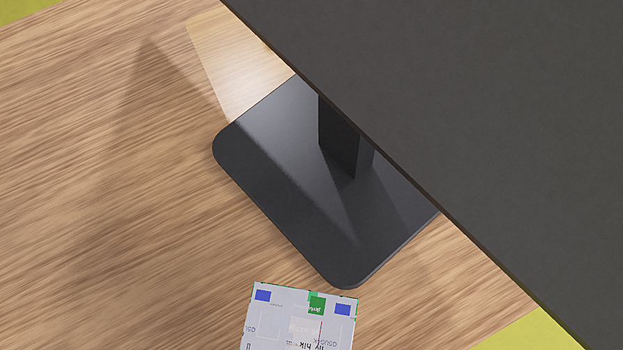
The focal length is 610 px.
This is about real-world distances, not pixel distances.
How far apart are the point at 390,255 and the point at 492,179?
228 millimetres

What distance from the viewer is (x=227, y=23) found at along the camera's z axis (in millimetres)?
712

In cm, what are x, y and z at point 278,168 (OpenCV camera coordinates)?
(-3.4, -0.7, 62.6)

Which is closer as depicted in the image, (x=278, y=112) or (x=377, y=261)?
(x=377, y=261)

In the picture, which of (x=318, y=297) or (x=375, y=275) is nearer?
(x=318, y=297)

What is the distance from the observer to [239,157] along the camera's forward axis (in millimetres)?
632

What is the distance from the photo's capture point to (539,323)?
1475mm

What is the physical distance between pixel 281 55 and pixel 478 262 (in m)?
0.276

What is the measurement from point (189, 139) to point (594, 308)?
428 millimetres

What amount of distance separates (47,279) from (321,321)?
34.0cm

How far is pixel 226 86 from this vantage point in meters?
0.678

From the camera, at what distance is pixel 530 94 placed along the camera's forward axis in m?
0.294

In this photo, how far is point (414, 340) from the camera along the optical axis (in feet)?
1.857

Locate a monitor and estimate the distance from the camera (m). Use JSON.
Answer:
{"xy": [456, 130], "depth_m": 0.373}

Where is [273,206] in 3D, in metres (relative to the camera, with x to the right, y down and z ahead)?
(-0.038, 0.032, 0.610)

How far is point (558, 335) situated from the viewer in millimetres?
1464

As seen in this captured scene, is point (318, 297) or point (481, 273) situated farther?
point (481, 273)

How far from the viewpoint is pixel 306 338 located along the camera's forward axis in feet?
1.230
